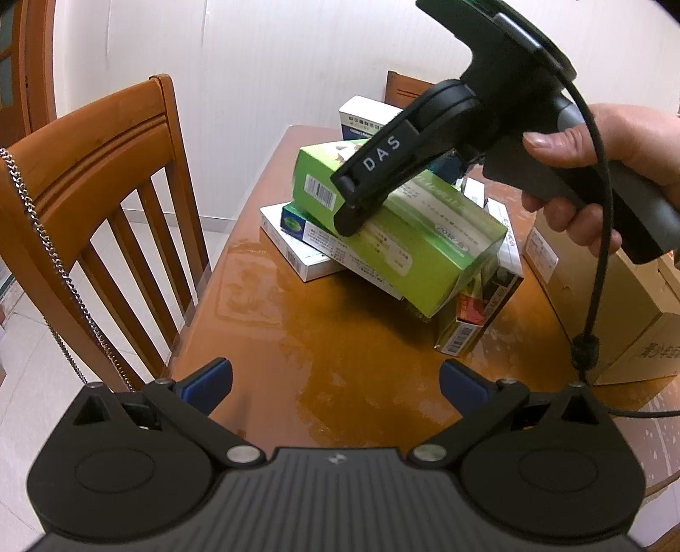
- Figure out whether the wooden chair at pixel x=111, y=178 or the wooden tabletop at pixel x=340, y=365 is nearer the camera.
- The wooden tabletop
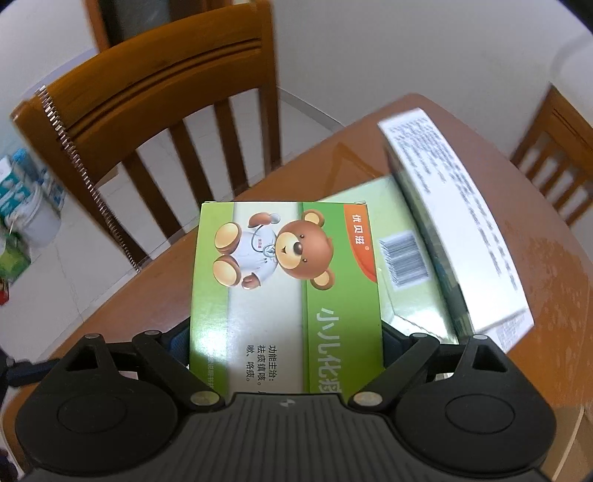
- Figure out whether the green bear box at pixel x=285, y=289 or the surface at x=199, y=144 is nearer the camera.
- The green bear box at pixel x=285, y=289
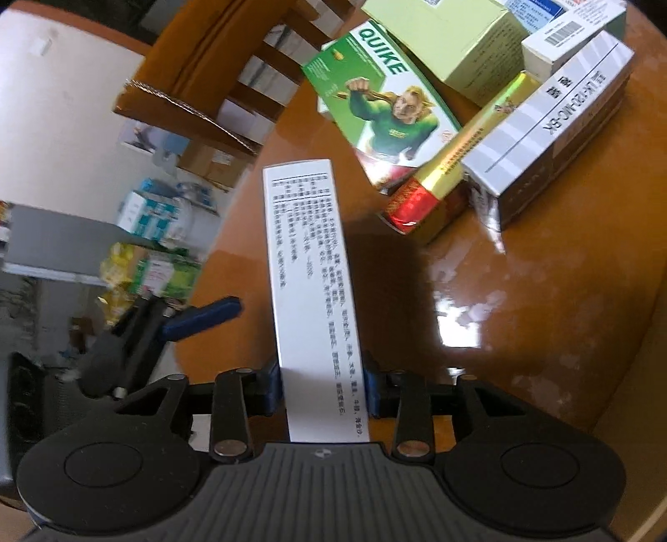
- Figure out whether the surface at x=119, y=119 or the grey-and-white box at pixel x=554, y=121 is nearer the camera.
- The grey-and-white box at pixel x=554, y=121
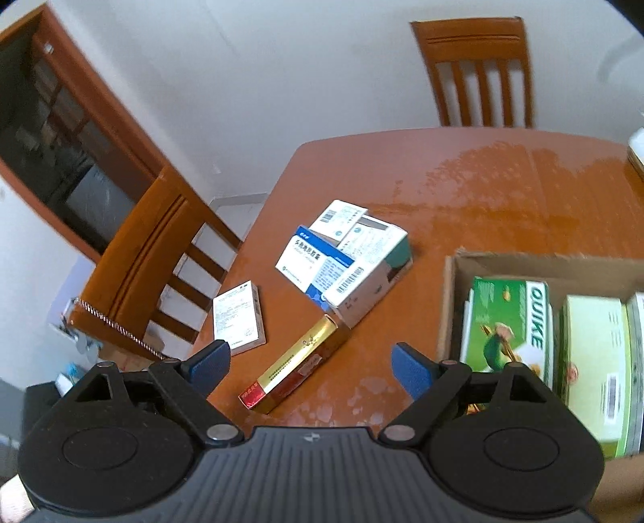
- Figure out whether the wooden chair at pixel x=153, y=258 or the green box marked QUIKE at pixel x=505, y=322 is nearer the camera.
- The green box marked QUIKE
